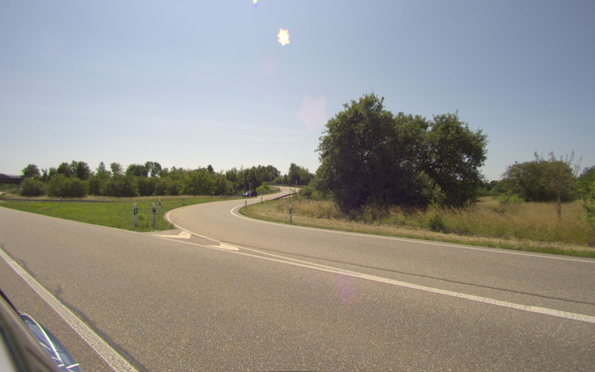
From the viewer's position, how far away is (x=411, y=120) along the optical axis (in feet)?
78.7

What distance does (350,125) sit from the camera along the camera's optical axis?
2220cm

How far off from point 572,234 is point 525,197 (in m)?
36.3

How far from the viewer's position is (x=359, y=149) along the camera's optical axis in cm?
2189

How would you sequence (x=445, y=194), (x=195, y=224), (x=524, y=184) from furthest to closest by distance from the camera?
(x=524, y=184)
(x=445, y=194)
(x=195, y=224)

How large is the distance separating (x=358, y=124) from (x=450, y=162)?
26.7 feet

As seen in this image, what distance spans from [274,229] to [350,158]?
10381 millimetres

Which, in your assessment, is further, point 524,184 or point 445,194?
point 524,184

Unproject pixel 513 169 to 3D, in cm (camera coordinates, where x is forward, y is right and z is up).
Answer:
(4074, 2904, 203)

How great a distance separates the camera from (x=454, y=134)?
835 inches

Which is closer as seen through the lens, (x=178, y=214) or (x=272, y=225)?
(x=272, y=225)

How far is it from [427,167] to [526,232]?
11.0 m

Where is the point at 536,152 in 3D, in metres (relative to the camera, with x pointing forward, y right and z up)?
(14.65, 11.56, 1.50)

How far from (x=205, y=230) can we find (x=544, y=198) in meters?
46.3

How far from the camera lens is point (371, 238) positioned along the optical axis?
10.7m

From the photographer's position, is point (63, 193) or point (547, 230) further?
point (63, 193)

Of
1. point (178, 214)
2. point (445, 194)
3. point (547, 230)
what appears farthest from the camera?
point (178, 214)

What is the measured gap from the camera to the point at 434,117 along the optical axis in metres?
22.7

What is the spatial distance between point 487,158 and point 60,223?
25888mm

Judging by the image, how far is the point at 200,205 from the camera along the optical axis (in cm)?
3849

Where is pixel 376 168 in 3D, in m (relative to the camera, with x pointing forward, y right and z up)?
(20.84, 5.63, 1.10)

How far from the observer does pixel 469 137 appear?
22.2 m

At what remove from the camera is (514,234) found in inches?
483
